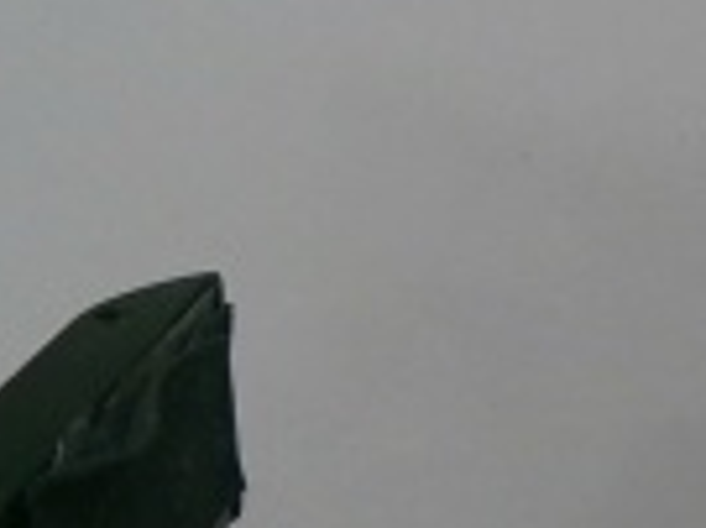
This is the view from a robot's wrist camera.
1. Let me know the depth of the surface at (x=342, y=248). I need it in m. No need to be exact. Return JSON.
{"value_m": 0.18}
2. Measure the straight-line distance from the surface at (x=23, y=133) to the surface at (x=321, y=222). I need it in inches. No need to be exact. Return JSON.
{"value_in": 2}
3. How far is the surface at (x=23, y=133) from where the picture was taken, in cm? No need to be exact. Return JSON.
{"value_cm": 21}
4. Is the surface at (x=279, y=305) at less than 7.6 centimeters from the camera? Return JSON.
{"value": false}
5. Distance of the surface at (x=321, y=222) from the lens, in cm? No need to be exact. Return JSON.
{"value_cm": 19}
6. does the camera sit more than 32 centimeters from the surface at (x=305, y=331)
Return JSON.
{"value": false}
